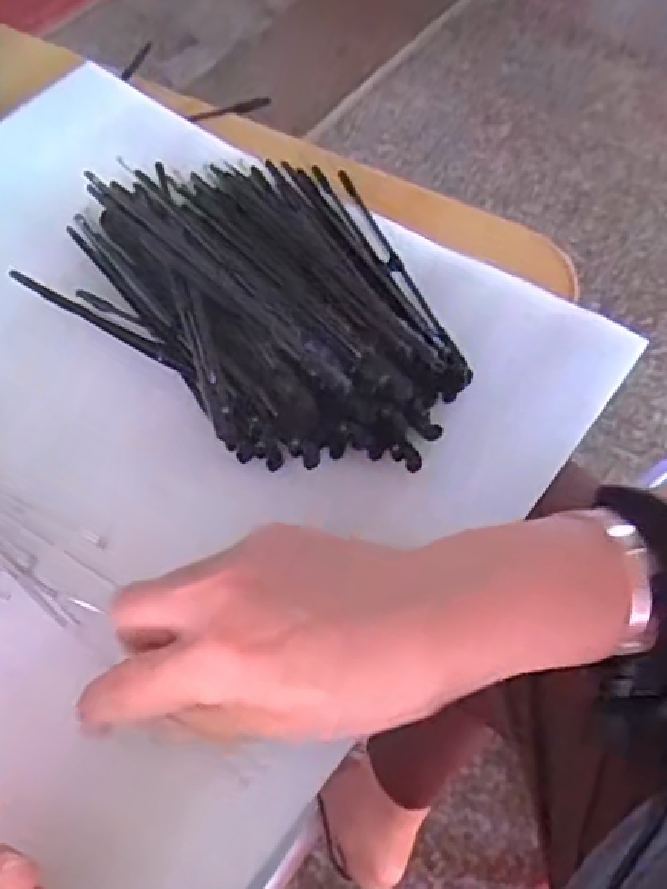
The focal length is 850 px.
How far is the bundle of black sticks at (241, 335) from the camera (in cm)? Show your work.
Endpoints: (89, 174), (425, 440)
Actual size ≈ 20.7 cm
Size in pixels = √((425 - 89)² + (440 - 174)²) = 429 px
Depth = focal length · actual size / size in pixels = 850 · 20.7 / 429 = 41.0 cm
